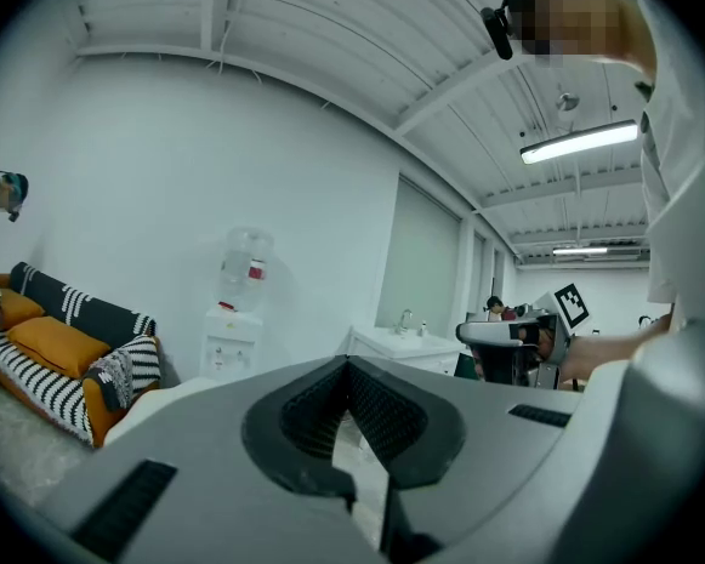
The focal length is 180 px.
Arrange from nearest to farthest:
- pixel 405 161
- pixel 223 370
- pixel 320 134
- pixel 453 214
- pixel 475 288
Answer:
pixel 223 370, pixel 320 134, pixel 405 161, pixel 453 214, pixel 475 288

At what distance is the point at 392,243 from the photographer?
1925 mm

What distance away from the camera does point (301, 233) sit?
128.3 cm

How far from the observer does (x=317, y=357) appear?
1.389 metres

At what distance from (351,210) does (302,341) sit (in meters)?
1.140

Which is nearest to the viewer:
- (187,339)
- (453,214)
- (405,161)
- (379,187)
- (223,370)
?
(223,370)

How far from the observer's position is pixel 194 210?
2.960ft

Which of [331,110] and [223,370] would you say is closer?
[223,370]

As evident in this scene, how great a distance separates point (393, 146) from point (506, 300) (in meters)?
4.291

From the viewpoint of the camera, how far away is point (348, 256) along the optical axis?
1.495 m

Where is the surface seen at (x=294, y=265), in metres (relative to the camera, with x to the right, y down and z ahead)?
(-0.420, -0.120, 1.270)

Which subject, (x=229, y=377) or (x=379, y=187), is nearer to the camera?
(x=229, y=377)

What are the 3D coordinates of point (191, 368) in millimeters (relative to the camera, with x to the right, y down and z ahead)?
(-1074, 605, 925)

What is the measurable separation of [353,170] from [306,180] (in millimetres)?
485

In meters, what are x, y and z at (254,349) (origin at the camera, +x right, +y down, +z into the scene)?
(-0.520, 0.371, 0.878)

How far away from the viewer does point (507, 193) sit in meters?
2.104

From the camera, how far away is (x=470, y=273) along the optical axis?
2.656 metres

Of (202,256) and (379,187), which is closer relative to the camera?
(202,256)

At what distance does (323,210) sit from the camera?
53.51 inches

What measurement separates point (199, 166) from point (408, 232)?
209.9cm

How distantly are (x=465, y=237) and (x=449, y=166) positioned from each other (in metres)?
1.185

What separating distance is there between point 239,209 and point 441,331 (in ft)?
9.211

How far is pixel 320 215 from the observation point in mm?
1352
